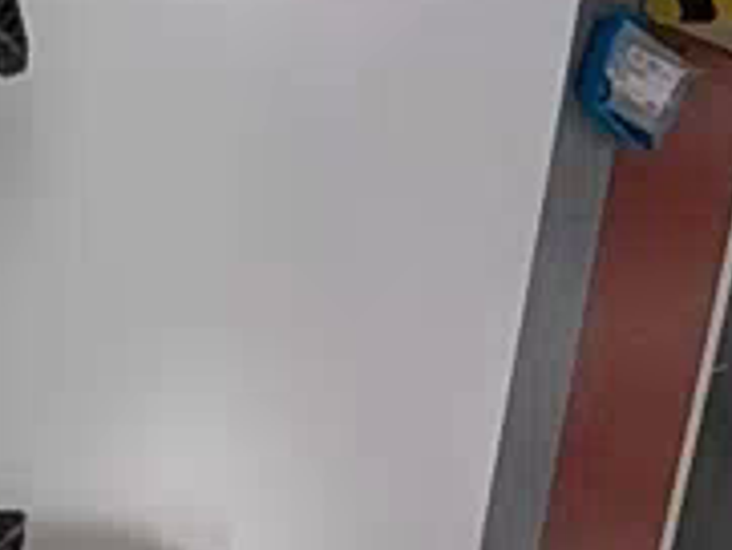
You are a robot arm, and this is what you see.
Input: depth from camera for the spot at (580, 151)
Answer in a sentence.
Output: The distance between the camera and the spot at (580, 151) comes out to 6.7 ft.
Input: depth from camera for the spot at (531, 475)
Answer in a sentence.
Output: The distance between the camera and the spot at (531, 475) comes out to 7.2 ft.
Input: depth from camera for the spot at (159, 30)
Answer in a sentence.
Output: The distance between the camera and the spot at (159, 30) comes out to 0.9 ft.
Input: depth from camera for the spot at (645, 78)
Answer in a sentence.
Output: The distance between the camera and the spot at (645, 78) comes out to 6.3 ft.
